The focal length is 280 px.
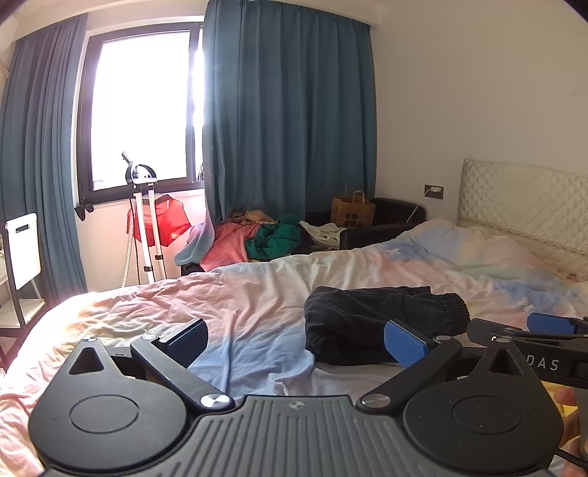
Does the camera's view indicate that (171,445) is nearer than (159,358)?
Yes

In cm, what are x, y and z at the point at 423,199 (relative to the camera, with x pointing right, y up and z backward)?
(86.7, 38.9, -170.7)

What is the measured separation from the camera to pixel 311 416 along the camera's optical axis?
56 millimetres

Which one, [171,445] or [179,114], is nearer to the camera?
[171,445]

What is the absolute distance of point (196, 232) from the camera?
1572 mm

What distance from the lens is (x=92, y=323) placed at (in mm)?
565

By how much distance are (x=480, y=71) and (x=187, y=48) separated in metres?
2.04

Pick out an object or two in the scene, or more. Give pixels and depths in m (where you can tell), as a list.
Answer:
- bright window (143,106)
- red garment (158,217): 1.404 m
- bed (257,301): 0.750 m

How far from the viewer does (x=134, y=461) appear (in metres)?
0.04

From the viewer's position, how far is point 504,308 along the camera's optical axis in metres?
0.63

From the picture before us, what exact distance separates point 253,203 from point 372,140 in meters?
1.11

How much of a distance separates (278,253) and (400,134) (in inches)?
50.23

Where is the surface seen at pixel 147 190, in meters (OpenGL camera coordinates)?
(-0.841, 0.366, -1.351)

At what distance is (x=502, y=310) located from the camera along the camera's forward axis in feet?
2.06

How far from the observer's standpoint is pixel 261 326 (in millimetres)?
642

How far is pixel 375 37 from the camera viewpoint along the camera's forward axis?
1747mm

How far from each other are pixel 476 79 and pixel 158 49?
2224 mm

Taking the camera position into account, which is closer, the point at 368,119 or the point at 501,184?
the point at 501,184
